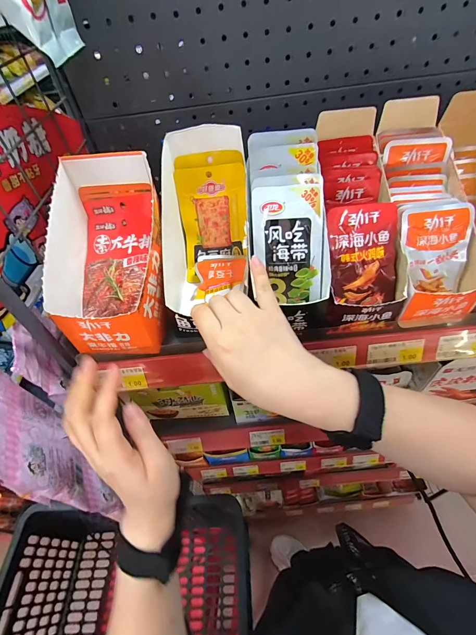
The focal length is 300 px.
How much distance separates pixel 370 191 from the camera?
0.33 m

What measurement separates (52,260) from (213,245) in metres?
0.19

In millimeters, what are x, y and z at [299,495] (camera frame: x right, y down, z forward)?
(223, 650, 1092)

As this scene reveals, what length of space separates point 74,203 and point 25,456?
0.26 metres

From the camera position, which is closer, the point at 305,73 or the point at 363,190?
the point at 363,190

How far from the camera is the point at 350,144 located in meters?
0.34

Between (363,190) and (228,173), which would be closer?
(363,190)

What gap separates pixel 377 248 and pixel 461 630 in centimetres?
33.9

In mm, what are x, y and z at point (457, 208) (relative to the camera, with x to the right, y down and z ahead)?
(210, -104, 286)

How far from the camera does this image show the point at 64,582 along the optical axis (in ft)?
2.47

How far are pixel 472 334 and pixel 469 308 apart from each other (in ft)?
0.10

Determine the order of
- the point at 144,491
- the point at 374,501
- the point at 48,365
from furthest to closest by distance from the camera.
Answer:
1. the point at 374,501
2. the point at 48,365
3. the point at 144,491

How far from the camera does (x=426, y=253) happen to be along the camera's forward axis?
0.30 meters

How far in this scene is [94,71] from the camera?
0.37 metres

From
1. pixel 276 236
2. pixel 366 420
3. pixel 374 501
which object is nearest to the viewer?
pixel 366 420

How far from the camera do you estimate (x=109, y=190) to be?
1.091ft

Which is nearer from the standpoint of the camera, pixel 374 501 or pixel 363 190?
pixel 363 190

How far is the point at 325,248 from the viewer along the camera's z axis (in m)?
0.30

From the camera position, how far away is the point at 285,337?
0.25 meters

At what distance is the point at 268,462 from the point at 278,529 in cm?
63.8

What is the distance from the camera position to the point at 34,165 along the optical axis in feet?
1.06

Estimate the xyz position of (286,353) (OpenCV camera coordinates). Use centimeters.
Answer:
(3.8, 2.8, 23.4)

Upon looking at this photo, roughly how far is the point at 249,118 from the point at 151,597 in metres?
0.55
